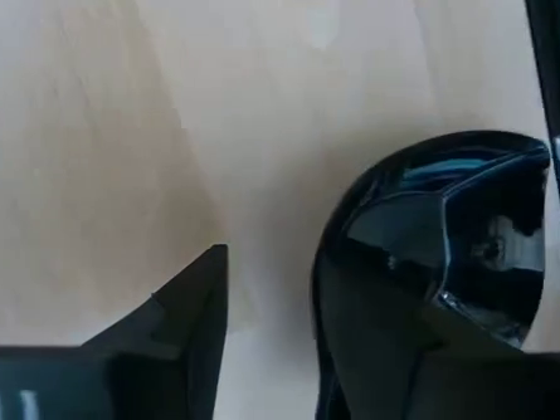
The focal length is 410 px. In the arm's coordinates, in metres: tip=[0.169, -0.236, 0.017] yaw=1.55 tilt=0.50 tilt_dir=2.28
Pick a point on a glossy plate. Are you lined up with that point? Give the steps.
Glossy plate: pixel (443, 269)
Spot straight below the gripper: (262, 260)
Gap right in the picture ≈ 0.047 m
Gap up in the picture ≈ -0.002 m
Picture right, in the arm's axes = (cos(yaw), sin(yaw)) = (cos(1.55), sin(1.55)) = (0.021, 1.000)
Picture up, in the arm's axes = (-sin(yaw), cos(yaw)) = (-1.000, 0.021)
Move = gap right × picture right + gap up × picture up = 0.047 × (0.021, 1.000) + (-0.002) × (-1.000, 0.021) = (0.003, 0.047) m
Target = tip + move = (0.169, -0.236) + (0.003, 0.047) = (0.172, -0.189) m
Length of the move = √(0.003² + 0.047²) = 0.047 m
Lined up (within 0.02 m)? 0.047 ≥ 0.02, so no
